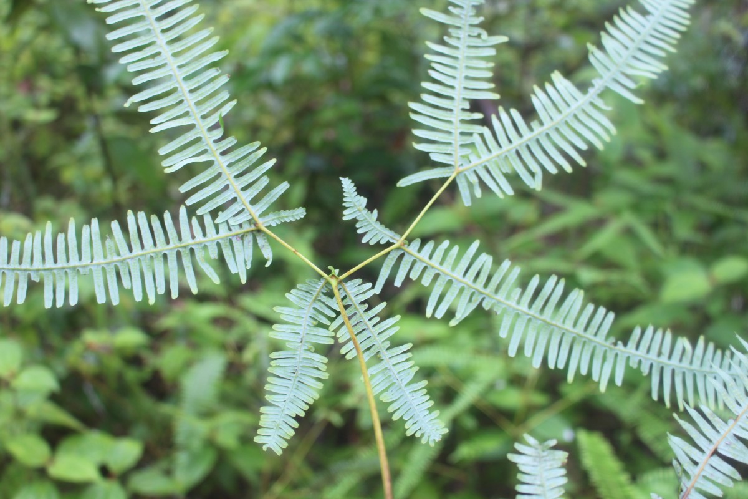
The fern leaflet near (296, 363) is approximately 3 centimeters in width.
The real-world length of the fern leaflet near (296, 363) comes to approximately 8 centimeters.
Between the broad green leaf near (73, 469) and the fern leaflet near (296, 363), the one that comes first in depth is the fern leaflet.
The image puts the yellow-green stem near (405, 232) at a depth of 37 centimeters.
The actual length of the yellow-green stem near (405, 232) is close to 8 centimeters.
